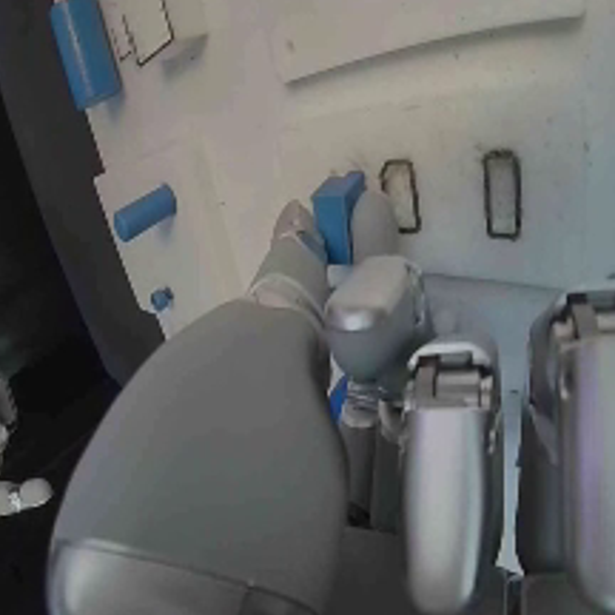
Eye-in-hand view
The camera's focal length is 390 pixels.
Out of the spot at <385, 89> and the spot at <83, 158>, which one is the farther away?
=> spot at <83, 158>
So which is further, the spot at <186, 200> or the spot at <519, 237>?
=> spot at <186, 200>
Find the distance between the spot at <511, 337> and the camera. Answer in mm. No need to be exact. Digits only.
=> 135
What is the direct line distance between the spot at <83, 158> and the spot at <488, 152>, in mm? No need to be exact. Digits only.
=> 345
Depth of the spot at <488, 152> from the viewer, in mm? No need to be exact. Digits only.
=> 108
